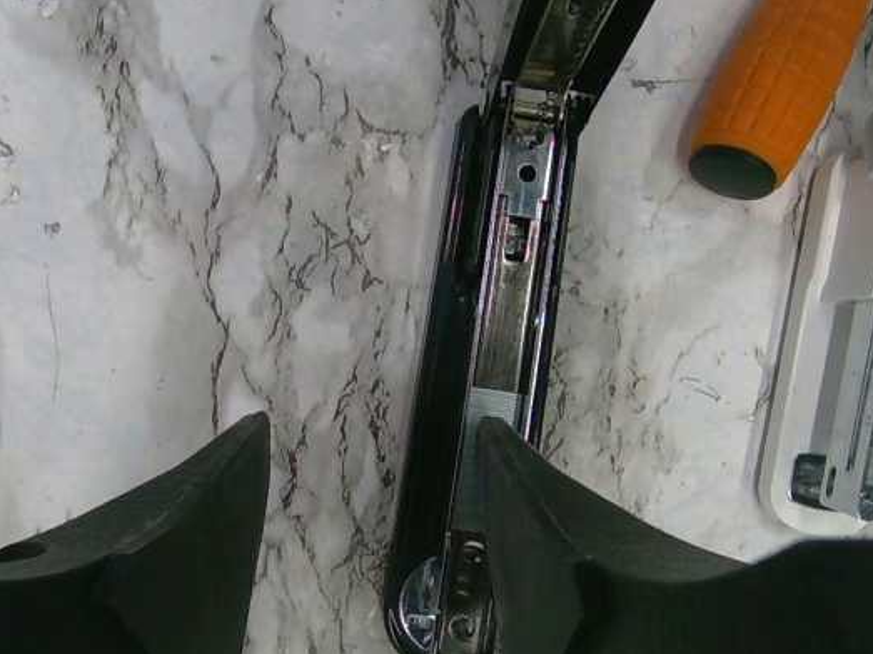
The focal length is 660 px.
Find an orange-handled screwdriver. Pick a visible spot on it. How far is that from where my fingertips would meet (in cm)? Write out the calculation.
Where the fingertips would meet: pixel (373, 433), depth ~ 14.9 cm
Orange-handled screwdriver: pixel (782, 50), depth ~ 15.6 cm
Ahead = object depth - fingertip depth = 15.6 - 14.9 = 0.7 cm
Right of the fingertips ~ 9.8 cm
Down from the fingertips ~ -9.1 cm
Total distance = sqrt(ahead**2 + right**2 + down**2) = sqrt(0.7**2 + 9.8**2 + (-9.1)**2) = 13.4 cm
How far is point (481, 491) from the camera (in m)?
0.15
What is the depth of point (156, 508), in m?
0.09
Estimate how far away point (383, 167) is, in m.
0.18
